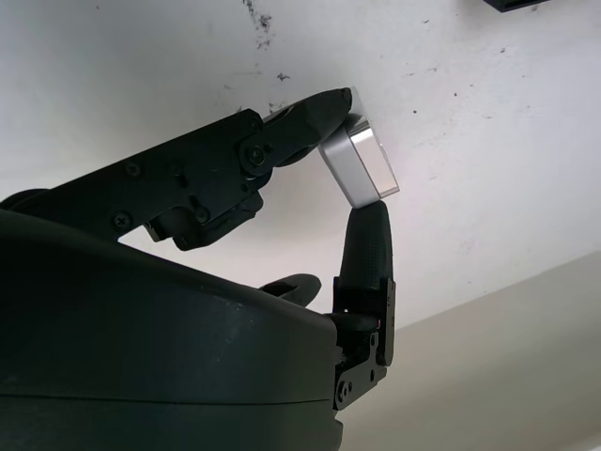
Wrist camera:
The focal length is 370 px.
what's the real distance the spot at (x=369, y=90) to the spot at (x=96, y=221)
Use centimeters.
19.2
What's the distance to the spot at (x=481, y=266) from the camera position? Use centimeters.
52.5
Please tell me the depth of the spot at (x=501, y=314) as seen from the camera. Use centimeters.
87.1
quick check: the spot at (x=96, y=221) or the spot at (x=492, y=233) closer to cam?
spot at (x=96, y=221)
